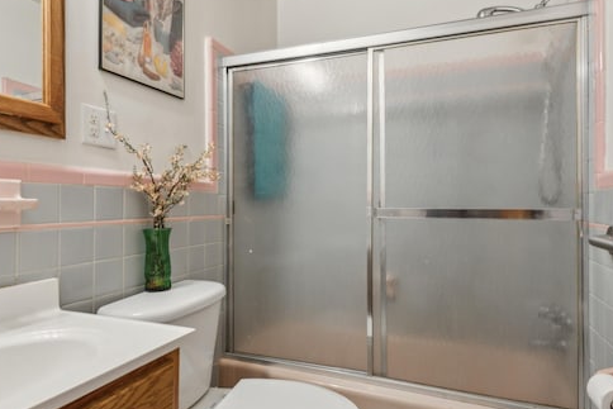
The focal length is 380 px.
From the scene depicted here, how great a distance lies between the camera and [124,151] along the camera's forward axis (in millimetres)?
1301

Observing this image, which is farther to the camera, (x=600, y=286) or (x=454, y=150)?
(x=454, y=150)

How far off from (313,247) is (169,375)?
957 mm

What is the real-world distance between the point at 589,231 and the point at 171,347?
1.34m

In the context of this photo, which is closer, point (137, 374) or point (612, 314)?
point (137, 374)

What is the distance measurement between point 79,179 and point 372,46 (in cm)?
119

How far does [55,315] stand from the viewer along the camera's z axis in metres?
1.00

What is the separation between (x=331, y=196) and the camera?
1.66 meters

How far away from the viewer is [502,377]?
141 centimetres

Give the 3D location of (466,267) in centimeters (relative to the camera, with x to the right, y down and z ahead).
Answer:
(61, 24, 146)

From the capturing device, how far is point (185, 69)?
1.62 metres

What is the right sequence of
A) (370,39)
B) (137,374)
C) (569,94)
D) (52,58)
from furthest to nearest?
(370,39) → (569,94) → (52,58) → (137,374)

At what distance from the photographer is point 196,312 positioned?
4.02 ft

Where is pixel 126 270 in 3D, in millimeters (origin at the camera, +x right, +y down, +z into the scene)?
(-604, 221, 1280)

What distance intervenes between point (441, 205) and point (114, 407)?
123 cm

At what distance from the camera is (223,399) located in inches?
50.3

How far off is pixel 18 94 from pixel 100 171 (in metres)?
0.30

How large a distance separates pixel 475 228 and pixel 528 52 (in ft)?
2.16

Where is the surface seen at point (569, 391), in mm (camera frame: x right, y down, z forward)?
(917, 654, 1333)

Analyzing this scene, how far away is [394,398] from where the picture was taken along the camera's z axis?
1491 mm

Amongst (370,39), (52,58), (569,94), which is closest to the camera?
(52,58)

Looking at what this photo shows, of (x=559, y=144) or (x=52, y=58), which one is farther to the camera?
(x=559, y=144)

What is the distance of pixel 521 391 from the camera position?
1.38 meters
